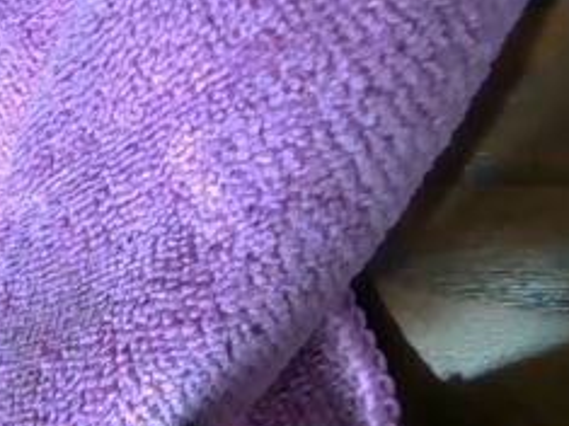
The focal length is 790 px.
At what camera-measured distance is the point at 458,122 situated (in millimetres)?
86

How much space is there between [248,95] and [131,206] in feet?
0.07

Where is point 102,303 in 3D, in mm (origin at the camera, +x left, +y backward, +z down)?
(23, -101, 11)

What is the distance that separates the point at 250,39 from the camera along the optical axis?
0.284 feet

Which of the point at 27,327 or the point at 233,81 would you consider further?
the point at 27,327

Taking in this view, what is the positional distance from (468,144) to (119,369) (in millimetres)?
50

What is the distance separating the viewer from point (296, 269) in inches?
3.54

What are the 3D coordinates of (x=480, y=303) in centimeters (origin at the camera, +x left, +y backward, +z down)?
(-2.2, -9.0, 1.0)

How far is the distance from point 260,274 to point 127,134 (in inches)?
0.98

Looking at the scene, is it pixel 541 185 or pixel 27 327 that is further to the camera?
pixel 27 327

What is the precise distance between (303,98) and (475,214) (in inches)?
0.92

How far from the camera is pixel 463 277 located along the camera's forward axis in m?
0.09

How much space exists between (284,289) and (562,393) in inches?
1.29

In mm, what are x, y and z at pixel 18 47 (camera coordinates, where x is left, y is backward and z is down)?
(42, -124, -26)

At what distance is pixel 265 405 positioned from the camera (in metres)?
0.10

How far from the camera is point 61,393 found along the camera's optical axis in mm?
104

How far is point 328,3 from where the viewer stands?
0.08 m

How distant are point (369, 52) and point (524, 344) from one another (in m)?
0.04

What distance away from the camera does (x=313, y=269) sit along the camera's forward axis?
9.0cm

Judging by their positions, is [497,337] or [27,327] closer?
[497,337]

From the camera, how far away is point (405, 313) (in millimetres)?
96
